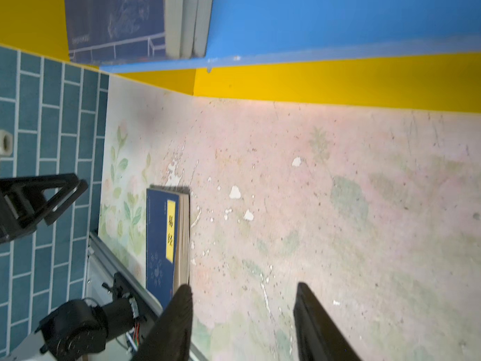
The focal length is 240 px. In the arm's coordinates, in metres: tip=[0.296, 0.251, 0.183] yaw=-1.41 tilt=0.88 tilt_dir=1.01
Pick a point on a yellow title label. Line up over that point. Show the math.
Yellow title label: at (171, 202)
Going straight down, the gripper lands at: (359, 228)
Error right in the picture ~ -0.284 m
Error up in the picture ~ 0.006 m
Picture right, in the arm's axes = (cos(yaw), sin(yaw)) = (cos(-1.41), sin(-1.41)) = (0.160, -0.987)
Picture up, in the arm's axes = (-sin(yaw), cos(yaw)) = (0.987, 0.160)
Move = error right * picture right + error up * picture up = -0.284 * (0.160, -0.987) + 0.006 * (0.987, 0.160) = (-0.040, 0.281) m
Goal = tip + move = (0.296, 0.251) + (-0.040, 0.281) = (0.256, 0.532) m
Length of the move = sqrt((-0.040)**2 + 0.281**2) = 0.284 m
Lined up already (within 0.02 m)? 0.284 >= 0.02, so no
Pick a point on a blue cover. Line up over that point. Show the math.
Blue cover: at (160, 269)
Going straight down, the gripper lands at: (359, 228)
Error right in the picture ~ -0.327 m
Error up in the picture ~ -0.108 m
Picture right, in the arm's axes = (cos(yaw), sin(yaw)) = (cos(-1.41), sin(-1.41)) = (0.160, -0.987)
Picture up, in the arm's axes = (-sin(yaw), cos(yaw)) = (0.987, 0.160)
Move = error right * picture right + error up * picture up = -0.327 * (0.160, -0.987) + (-0.108) * (0.987, 0.160) = (-0.159, 0.305) m
Goal = tip + move = (0.296, 0.251) + (-0.159, 0.305) = (0.137, 0.556) m
Length of the move = sqrt((-0.159)**2 + 0.305**2) = 0.344 m
Lined up already (within 0.02 m)? 0.344 >= 0.02, so no
